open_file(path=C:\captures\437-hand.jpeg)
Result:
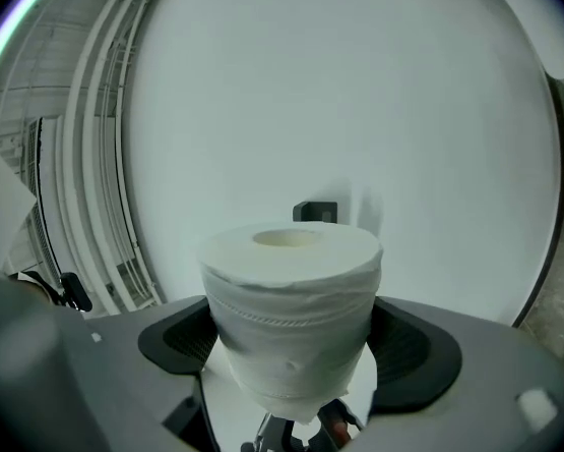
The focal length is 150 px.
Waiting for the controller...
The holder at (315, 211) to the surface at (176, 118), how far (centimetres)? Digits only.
67
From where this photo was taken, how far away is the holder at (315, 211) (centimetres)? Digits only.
40
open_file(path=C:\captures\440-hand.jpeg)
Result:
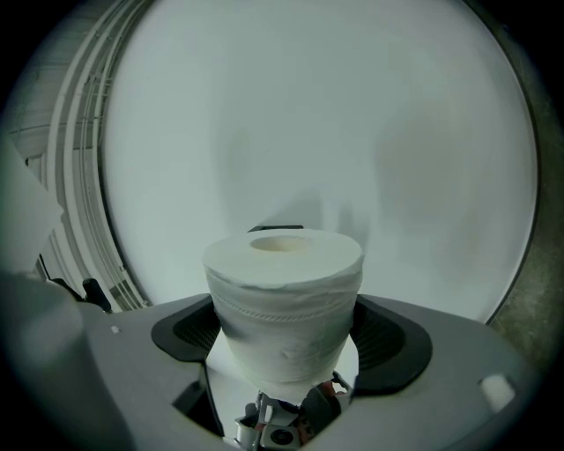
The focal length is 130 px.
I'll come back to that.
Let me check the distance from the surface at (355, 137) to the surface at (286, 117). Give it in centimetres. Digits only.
10
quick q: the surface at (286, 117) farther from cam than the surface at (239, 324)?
yes
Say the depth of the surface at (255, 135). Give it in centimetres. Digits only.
18
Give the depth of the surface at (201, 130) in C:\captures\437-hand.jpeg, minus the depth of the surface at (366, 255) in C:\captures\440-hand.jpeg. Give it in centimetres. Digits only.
23
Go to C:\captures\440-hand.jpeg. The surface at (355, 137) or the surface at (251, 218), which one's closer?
surface at (355, 137)
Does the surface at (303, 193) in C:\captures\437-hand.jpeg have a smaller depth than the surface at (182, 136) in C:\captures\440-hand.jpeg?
no
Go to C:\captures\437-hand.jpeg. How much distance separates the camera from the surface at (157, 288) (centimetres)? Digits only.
120
